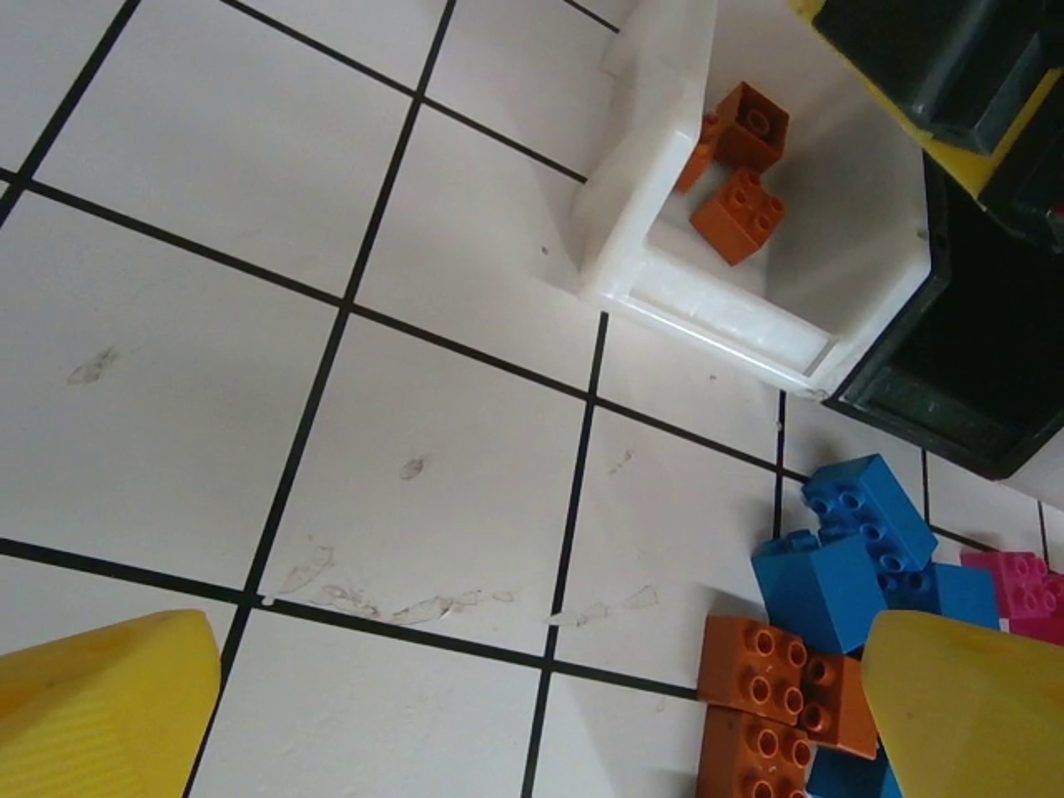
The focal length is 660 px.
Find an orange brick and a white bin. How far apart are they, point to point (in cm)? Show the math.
Orange brick: pixel (755, 757), depth ≈ 22.5 cm
White bin: pixel (862, 200), depth ≈ 28.3 cm
Offset in the image plane ≈ 22.1 cm
Depth offset = 28.3 - 22.5 = 5.8 cm
Total distance = √(offset in the image plane² + depth offset²) = √(22.1² + 5.8²) = 22.8 cm
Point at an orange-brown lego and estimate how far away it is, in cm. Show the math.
Pixel: (752, 660)
Opposite edges: (703, 654), (801, 680)
Size in the image = √((801 - 703)² + (680 - 654)²) = 101 px
Physical size ≈ 3.6 cm
Depth = focal length × physical size / size in the image = 660 × 3.6 / 101 = 23.5 cm
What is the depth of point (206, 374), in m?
0.202
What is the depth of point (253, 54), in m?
0.239
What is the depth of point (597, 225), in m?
0.260
